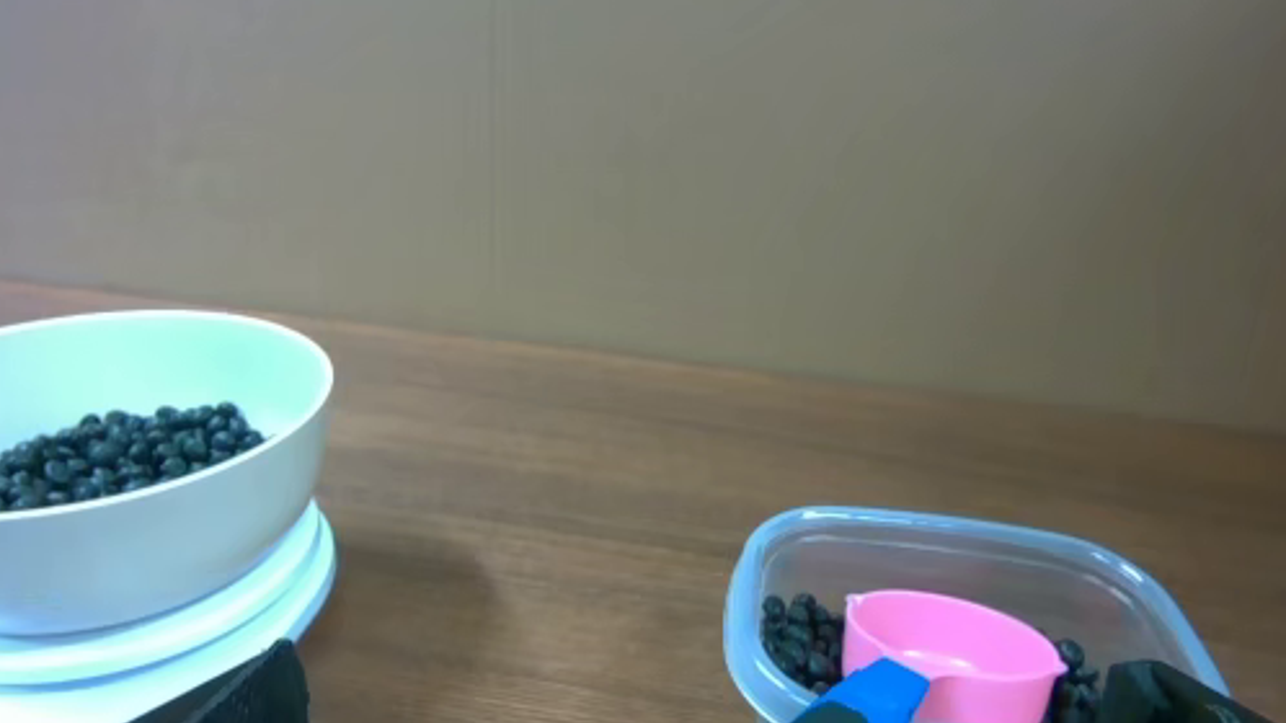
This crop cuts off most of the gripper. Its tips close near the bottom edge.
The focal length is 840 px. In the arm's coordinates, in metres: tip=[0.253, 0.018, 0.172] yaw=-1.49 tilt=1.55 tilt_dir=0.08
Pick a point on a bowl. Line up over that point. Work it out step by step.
Bowl: at (89, 564)
Going straight down, the gripper lands: below the image
Error right in the image ~ -0.187 m
Error up in the image ~ 0.141 m
Image right, in the arm's axes = (cos(yaw), sin(yaw)) = (cos(-1.49), sin(-1.49)) = (0.081, -0.997)
Image up, in the arm's axes = (-sin(yaw), cos(yaw)) = (0.997, 0.081)
Move = error right * image right + error up * image up = -0.187 * (0.081, -0.997) + 0.141 * (0.997, 0.081) = (0.125, 0.198) m
Goal = tip + move = (0.253, 0.018) + (0.125, 0.198) = (0.378, 0.216) m
Distance to move = sqrt(0.125**2 + 0.198**2) = 0.234 m
Lined up to begin with (within 0.02 m)? 0.234 >= 0.02, so no
